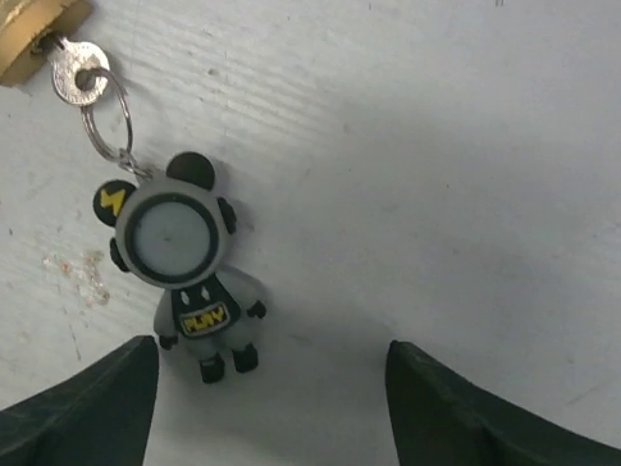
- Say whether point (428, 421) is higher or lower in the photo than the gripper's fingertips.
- In the photo, point (428, 421) appears lower than the gripper's fingertips.
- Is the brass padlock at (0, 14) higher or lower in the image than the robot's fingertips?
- In the image, the brass padlock at (0, 14) appears higher than the robot's fingertips.
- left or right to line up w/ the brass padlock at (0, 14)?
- Hmm, left.
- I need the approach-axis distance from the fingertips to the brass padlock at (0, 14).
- Approx. 49 mm.
